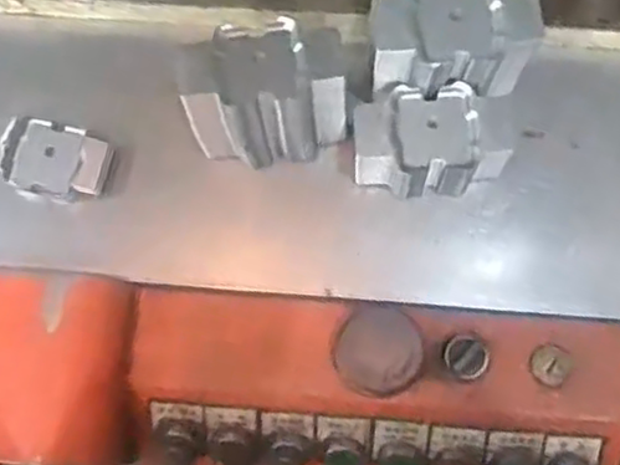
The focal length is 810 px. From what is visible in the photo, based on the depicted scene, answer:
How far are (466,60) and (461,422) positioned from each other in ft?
0.80

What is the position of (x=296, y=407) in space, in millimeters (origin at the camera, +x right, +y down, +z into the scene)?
(-10, 122, 570)

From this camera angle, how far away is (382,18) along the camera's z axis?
1.656ft

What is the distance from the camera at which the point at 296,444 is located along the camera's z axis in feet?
1.88

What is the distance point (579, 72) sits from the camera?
23.23 inches

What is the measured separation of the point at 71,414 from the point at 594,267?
372 mm

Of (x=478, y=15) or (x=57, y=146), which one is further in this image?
(x=57, y=146)

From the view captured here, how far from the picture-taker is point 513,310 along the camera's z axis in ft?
1.88

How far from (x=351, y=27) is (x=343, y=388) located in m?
0.26

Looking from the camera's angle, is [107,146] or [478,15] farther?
[107,146]

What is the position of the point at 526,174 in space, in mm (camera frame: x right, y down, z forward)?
(156, -42, 591)

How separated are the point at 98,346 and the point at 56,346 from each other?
28 millimetres

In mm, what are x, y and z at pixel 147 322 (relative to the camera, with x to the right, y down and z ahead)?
(-115, 64, 575)

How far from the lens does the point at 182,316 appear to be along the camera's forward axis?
578mm

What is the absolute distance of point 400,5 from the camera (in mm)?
507

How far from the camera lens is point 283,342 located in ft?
1.89

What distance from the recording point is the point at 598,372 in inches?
22.00

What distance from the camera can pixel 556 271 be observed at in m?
0.58

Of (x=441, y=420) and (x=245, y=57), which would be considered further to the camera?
(x=441, y=420)

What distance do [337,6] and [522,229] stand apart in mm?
209

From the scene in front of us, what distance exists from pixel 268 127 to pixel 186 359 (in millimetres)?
175
